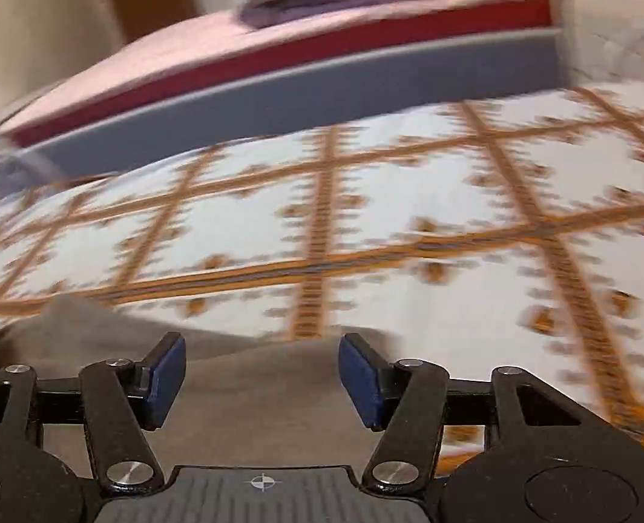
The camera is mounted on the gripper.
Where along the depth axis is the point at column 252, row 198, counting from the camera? Around 494 millimeters.
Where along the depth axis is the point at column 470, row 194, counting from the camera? Around 408 millimeters.
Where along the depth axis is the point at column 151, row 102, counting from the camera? Around 1130 millimeters.
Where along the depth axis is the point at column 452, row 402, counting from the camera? Around 89 millimeters.
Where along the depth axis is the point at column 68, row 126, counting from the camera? Around 1183 millimeters.
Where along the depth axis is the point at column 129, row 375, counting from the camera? Around 89 millimeters.
